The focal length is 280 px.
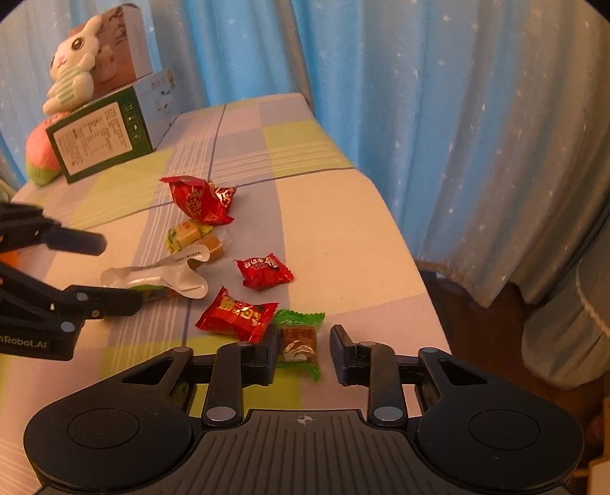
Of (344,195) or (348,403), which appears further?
(344,195)

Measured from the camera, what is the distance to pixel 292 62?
1.687 feet

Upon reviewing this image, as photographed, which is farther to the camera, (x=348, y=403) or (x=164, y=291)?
(x=164, y=291)

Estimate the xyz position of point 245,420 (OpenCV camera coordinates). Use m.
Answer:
(-0.013, 0.035, 0.056)

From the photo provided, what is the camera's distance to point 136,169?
373 mm

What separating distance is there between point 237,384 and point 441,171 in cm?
85.8

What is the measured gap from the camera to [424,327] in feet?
0.568

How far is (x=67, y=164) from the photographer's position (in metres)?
0.368

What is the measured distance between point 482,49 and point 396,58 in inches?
9.40

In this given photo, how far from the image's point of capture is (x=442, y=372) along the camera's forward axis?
7.1 centimetres

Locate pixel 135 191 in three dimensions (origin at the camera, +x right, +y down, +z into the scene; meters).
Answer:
(-0.224, -0.098, 0.328)

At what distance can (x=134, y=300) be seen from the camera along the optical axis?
18.5 cm

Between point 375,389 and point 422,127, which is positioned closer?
point 375,389

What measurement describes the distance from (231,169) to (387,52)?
19.25 inches

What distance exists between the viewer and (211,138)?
0.411 metres

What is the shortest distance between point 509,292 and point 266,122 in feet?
3.980

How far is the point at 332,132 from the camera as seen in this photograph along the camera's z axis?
70.5 cm

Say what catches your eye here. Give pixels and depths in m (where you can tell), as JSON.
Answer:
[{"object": "red candy", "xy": [237, 318], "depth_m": 0.175}, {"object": "plush rabbit", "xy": [72, 66]}, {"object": "tabletop", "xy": [342, 228], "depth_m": 0.243}, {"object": "green-wrapped candy", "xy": [299, 338], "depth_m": 0.163}, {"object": "pink plush", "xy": [41, 157]}]
